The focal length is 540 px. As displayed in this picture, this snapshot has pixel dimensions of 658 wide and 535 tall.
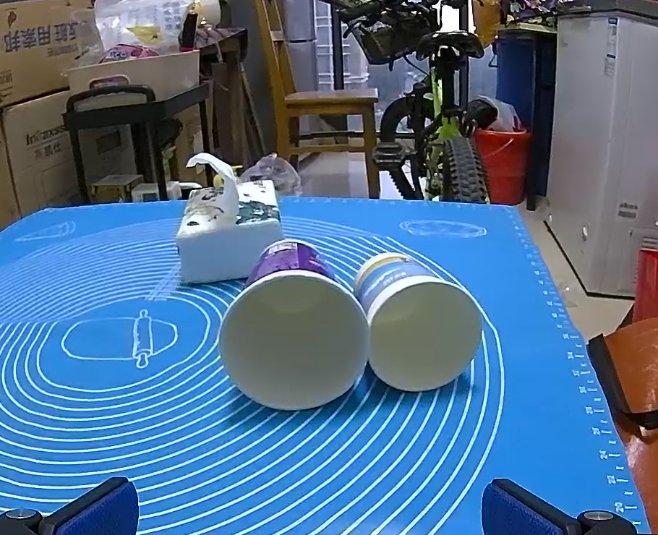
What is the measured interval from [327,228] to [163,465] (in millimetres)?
350

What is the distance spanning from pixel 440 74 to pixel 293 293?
0.87 m

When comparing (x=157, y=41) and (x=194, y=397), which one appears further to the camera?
(x=157, y=41)

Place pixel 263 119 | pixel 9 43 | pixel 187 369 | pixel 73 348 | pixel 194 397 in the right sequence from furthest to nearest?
pixel 263 119 → pixel 9 43 → pixel 73 348 → pixel 187 369 → pixel 194 397

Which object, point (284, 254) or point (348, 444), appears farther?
point (284, 254)

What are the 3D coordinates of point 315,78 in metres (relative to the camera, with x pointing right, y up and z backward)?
(-0.067, 1.017, -2.774)

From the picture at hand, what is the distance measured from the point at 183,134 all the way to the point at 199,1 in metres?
0.46

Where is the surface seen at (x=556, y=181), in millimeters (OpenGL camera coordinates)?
(770, 317, -1724)

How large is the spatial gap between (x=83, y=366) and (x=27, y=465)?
3.89 inches

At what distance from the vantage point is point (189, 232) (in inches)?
17.03

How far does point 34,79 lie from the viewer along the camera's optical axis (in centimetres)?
85.2

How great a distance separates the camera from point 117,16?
0.87 meters

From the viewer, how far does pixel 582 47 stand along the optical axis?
4.428 ft

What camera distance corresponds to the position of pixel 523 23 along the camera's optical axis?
1.67m

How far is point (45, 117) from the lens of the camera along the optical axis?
35.04 inches

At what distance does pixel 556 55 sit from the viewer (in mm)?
1638

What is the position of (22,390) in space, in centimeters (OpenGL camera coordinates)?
(-21.0, -7.6, -32.0)

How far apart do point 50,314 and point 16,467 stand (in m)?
0.19

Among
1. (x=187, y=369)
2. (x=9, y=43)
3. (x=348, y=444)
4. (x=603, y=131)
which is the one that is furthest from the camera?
(x=603, y=131)

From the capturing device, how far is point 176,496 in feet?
0.77

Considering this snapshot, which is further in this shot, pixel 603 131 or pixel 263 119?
pixel 263 119

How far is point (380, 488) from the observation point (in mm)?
238

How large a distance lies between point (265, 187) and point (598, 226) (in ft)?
3.61
